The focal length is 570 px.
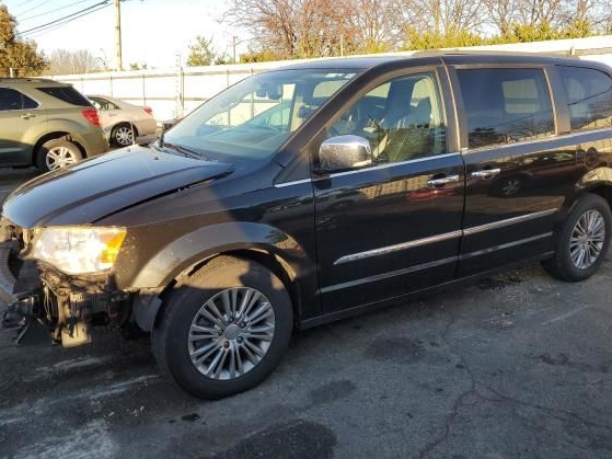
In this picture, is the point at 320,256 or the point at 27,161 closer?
the point at 320,256

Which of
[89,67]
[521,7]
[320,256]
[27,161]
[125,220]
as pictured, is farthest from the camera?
[89,67]

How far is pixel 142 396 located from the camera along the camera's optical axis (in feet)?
10.5

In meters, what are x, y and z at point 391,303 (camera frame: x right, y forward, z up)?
(0.57, 3.78, -0.50)

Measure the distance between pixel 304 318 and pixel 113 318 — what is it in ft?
3.68

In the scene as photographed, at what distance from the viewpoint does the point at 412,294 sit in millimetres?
3855

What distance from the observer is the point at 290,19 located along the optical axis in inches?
1124

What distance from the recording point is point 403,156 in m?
3.65

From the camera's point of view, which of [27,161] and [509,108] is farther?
[27,161]

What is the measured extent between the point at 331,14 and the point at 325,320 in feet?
89.4

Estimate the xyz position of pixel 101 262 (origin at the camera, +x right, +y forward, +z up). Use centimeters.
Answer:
(-103, 284, -16)

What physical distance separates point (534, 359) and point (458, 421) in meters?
0.94

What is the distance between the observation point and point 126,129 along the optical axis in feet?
49.6

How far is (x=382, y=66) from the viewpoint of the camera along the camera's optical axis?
12.0 ft

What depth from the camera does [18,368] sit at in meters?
3.51

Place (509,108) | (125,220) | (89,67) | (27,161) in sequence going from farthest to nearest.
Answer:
(89,67), (27,161), (509,108), (125,220)

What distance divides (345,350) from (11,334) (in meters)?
2.32

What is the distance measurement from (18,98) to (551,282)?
29.0 feet

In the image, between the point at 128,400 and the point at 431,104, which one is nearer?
the point at 128,400

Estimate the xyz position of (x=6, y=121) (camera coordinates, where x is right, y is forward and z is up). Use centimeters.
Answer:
(-500, 941, 181)

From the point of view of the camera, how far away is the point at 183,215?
2952mm

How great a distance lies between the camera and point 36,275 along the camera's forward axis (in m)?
2.98

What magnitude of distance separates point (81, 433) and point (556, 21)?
99.9ft
